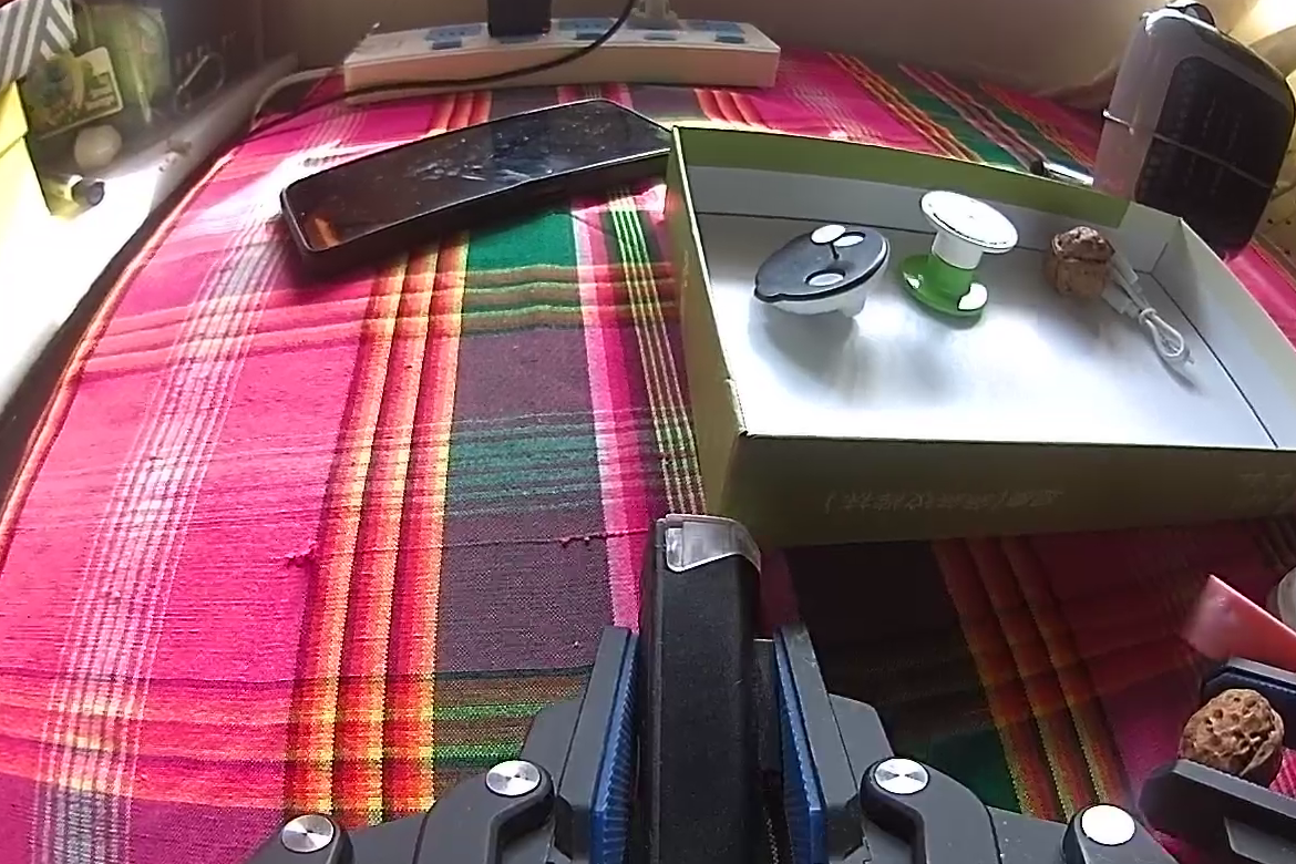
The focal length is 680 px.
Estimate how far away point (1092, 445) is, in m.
0.13
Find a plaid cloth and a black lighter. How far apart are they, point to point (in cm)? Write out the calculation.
Plaid cloth: pixel (258, 495), depth ≈ 14.4 cm
Black lighter: pixel (701, 695), depth ≈ 10.1 cm
Difference across the image ≈ 11.3 cm
Depth difference = 14.4 − 10.1 = 4.3 cm
Straight-line distance = √(difference across the image² + depth difference²) = √(11.3² + 4.3²) = 12.1 cm
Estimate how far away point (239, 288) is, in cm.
19.3
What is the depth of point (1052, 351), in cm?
21.7
